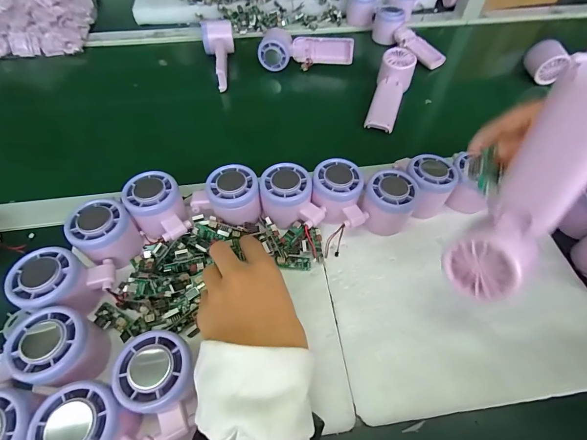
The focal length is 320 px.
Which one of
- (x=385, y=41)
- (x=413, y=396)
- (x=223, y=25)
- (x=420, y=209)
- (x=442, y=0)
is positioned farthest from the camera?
(x=442, y=0)

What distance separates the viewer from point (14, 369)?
0.239 metres

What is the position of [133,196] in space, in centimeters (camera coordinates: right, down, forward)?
(-16.3, -2.4, 32.9)

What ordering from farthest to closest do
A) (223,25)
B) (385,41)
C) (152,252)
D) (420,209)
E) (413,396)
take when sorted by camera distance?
1. (385,41)
2. (223,25)
3. (420,209)
4. (152,252)
5. (413,396)

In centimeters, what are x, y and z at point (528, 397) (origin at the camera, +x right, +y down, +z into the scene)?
(20.8, 15.8, 28.7)

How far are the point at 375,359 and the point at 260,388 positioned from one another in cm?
15.3

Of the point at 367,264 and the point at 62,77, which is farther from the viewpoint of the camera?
the point at 62,77

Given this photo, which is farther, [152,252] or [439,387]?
[152,252]

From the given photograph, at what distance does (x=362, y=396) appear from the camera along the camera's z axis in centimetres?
28.7

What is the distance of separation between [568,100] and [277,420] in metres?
0.245

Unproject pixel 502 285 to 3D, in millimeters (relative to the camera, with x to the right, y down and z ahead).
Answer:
(151, 48, 235)

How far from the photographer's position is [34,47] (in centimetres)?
59.0

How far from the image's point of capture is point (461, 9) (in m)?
0.699

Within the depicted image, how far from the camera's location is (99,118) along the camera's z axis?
67.9 centimetres

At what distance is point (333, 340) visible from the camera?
0.309 m

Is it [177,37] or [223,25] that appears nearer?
[223,25]

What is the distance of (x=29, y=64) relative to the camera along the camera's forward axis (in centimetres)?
59.5

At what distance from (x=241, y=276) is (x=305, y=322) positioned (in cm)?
9.6

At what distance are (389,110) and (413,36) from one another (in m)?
0.245

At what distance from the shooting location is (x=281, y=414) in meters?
0.191

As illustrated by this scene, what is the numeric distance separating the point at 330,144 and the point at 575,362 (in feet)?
1.593

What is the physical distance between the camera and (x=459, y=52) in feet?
2.444

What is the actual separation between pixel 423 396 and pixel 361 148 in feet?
1.514
